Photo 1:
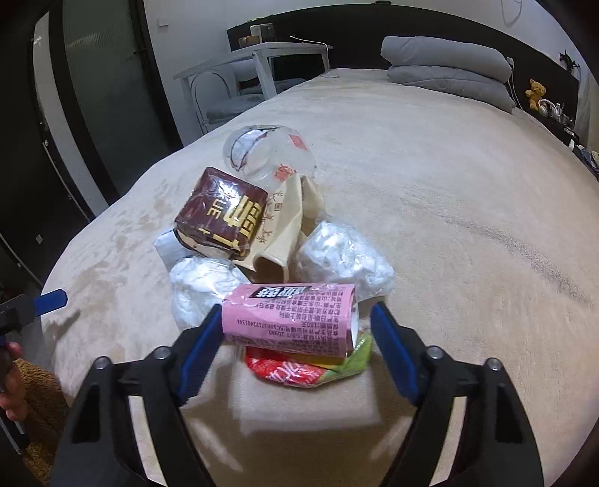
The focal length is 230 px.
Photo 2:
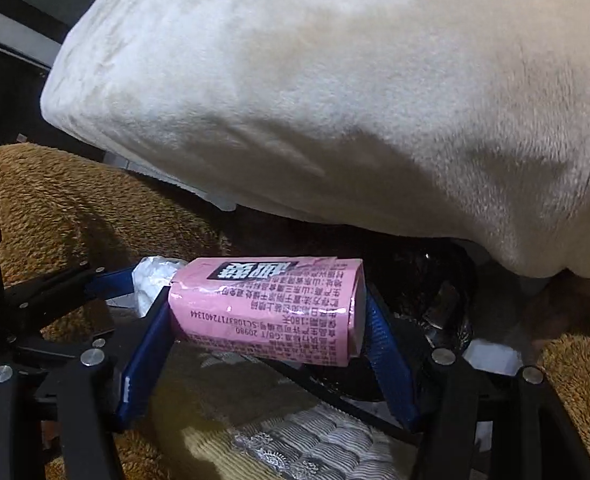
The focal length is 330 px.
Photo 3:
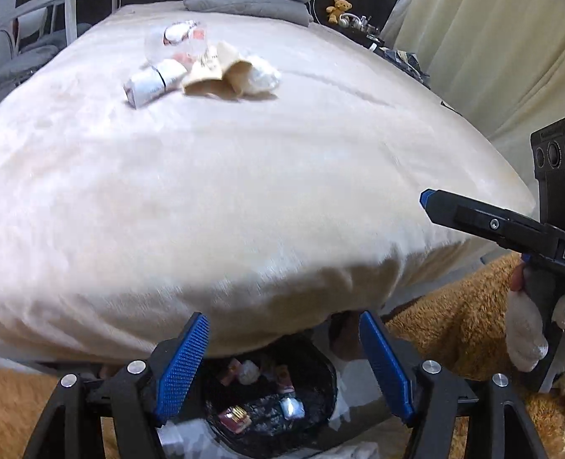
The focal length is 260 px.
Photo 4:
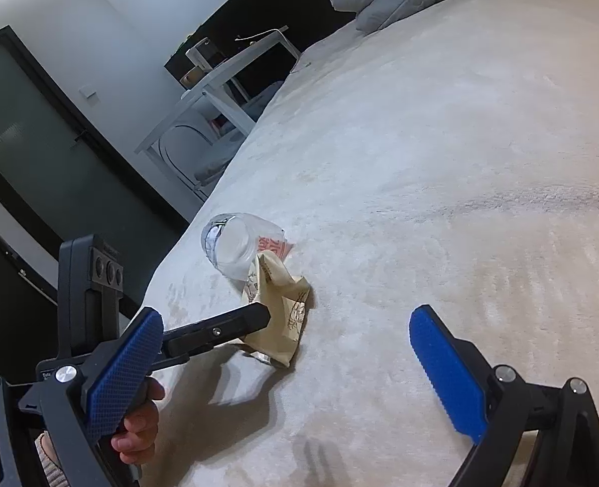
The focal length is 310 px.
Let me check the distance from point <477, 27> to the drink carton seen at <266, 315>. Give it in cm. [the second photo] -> 10.8 cm
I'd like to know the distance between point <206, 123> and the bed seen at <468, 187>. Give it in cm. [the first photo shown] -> 140.5 cm
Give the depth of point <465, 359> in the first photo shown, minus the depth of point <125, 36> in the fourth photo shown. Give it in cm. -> -148.1 cm
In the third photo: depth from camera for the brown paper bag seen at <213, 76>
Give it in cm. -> 24.5 cm
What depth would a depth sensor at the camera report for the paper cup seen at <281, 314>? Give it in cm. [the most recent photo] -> 23.8 cm
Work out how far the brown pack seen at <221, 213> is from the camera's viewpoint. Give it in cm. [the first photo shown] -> 14.8 cm
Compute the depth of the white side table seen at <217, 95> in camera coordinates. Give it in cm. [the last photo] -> 96.8 cm
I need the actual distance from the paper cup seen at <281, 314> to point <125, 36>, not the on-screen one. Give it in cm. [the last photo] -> 240.4 cm
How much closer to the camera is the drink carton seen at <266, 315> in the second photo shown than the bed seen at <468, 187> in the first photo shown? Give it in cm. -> 10.2 cm
